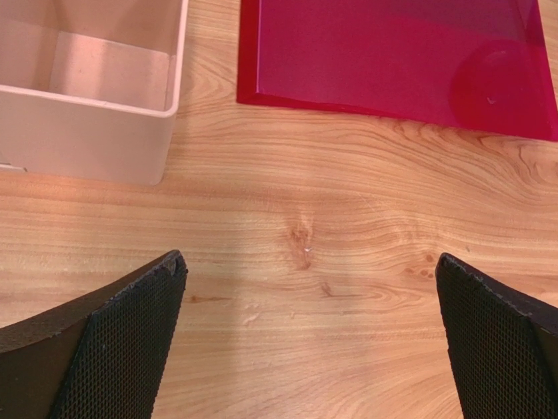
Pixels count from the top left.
The left/right displacement of the peach box at <80, 75> relative to the tool tip is 13 centimeters to the left.
The peach box at <80, 75> lies at roughly 23 centimeters from the camera.
